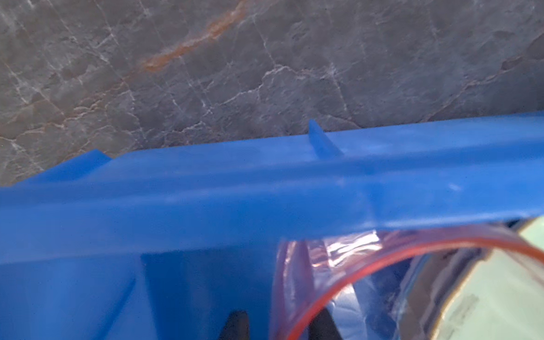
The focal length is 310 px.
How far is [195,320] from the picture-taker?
18.2cm

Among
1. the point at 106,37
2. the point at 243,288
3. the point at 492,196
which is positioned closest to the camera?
the point at 492,196

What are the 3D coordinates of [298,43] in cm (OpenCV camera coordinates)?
(1.3, -5.6, 14.3)

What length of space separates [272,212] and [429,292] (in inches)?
4.46

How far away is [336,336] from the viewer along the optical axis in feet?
0.27

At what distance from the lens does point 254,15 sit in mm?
139

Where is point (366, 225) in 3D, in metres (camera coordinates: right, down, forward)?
(0.019, 0.010, 0.062)

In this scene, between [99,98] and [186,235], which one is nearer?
[186,235]

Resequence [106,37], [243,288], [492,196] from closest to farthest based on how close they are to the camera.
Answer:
[492,196]
[106,37]
[243,288]

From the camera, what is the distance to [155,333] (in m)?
0.18

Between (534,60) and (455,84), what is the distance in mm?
39

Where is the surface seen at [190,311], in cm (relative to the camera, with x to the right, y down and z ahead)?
(-4.6, 7.4, 18.0)

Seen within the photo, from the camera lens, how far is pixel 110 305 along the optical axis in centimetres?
13.8

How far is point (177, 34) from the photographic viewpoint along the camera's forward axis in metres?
0.14

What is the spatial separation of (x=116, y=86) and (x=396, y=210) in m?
0.14

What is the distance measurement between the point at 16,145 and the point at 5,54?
0.04 meters

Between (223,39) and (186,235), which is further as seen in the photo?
(223,39)

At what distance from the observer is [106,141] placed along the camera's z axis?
15.5 centimetres

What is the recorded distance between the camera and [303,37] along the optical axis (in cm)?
14.2

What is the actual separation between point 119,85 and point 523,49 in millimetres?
194

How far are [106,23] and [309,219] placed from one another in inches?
5.28

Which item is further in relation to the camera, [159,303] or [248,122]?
[159,303]

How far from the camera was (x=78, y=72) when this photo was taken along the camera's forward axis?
0.14 metres
